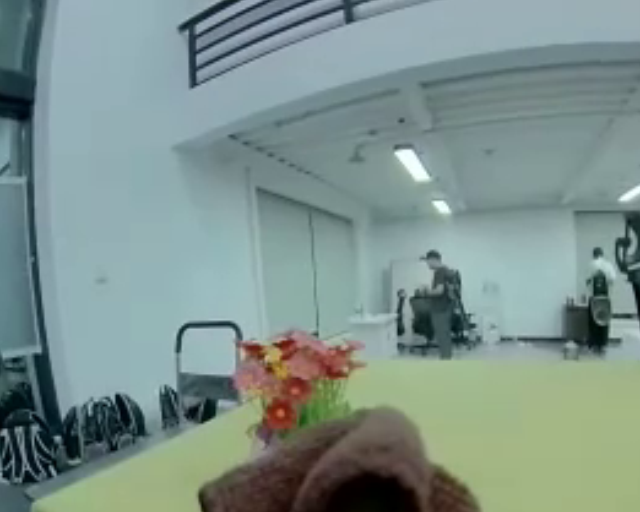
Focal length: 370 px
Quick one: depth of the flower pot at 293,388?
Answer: 33 centimeters
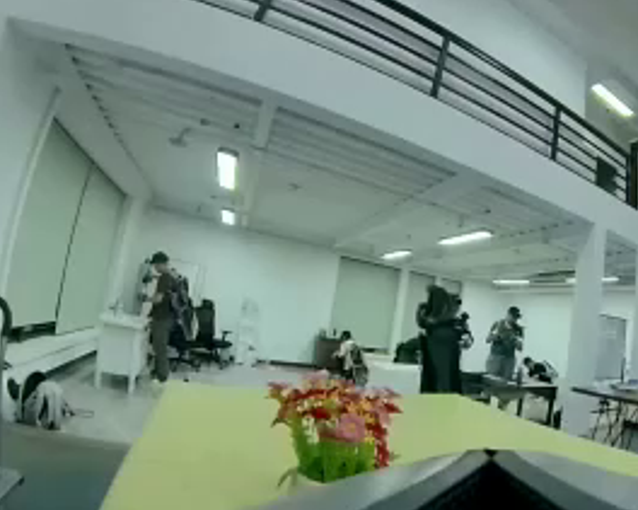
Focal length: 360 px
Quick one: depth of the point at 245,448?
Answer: 69 centimeters
